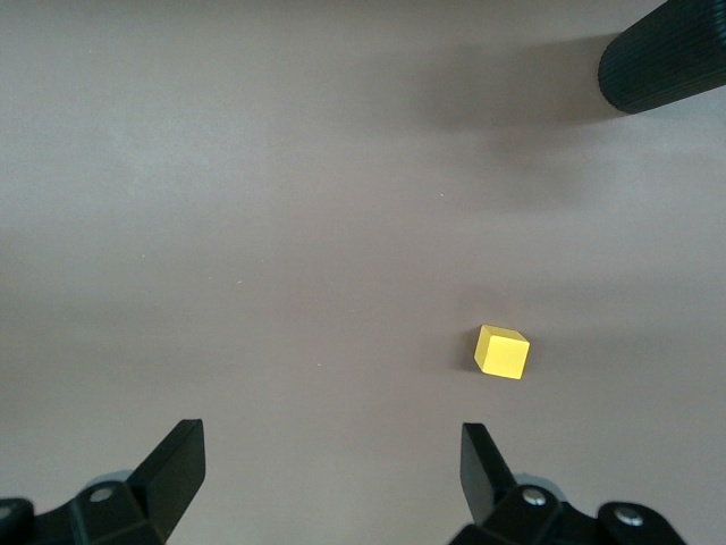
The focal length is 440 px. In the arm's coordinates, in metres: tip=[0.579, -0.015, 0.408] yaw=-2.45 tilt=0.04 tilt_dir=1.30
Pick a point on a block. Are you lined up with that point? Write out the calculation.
Block: at (500, 354)
Spot straight below the gripper: (365, 275)
Gap right in the picture ≈ 0.164 m
Gap up in the picture ≈ -0.092 m
Picture right, in the arm's axes = (cos(yaw), sin(yaw)) = (cos(-2.45), sin(-2.45)) = (-0.770, -0.638)
Picture up, in the arm's axes = (-sin(yaw), cos(yaw)) = (0.638, -0.770)
Move = gap right · picture right + gap up · picture up = 0.164 · (-0.770, -0.638) + (-0.092) · (0.638, -0.770) = (-0.185, -0.034) m
New position = tip + move = (0.579, -0.015) + (-0.185, -0.034) = (0.394, -0.049) m
Length of the move = √((-0.185)² + (-0.034)²) = 0.188 m
Lined up (within 0.02 m)? 0.188 ≥ 0.02, so no
